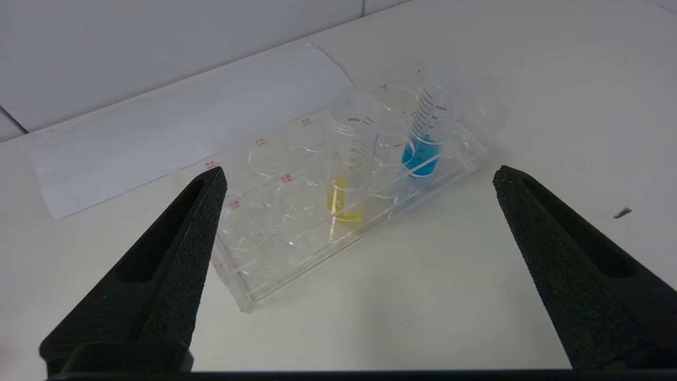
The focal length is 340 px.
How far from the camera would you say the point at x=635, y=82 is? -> I'd estimate 0.411 m.
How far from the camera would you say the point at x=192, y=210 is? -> I'd estimate 0.093 m.
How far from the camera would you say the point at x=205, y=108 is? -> I'd estimate 0.343 m.
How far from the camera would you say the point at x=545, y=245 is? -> I'd estimate 0.092 m.
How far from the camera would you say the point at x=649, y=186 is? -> I'd estimate 0.326 m.
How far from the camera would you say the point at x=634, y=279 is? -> I'd estimate 0.072 m.
